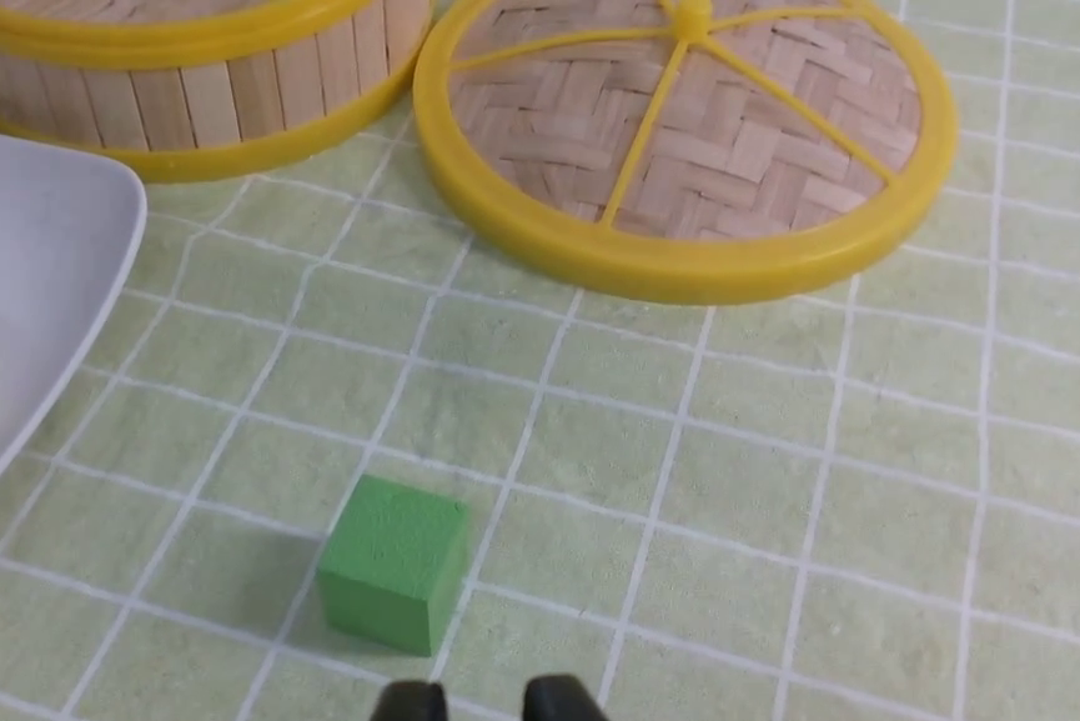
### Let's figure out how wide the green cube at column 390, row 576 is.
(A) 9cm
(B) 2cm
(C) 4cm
C

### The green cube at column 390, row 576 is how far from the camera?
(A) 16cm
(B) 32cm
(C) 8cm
B

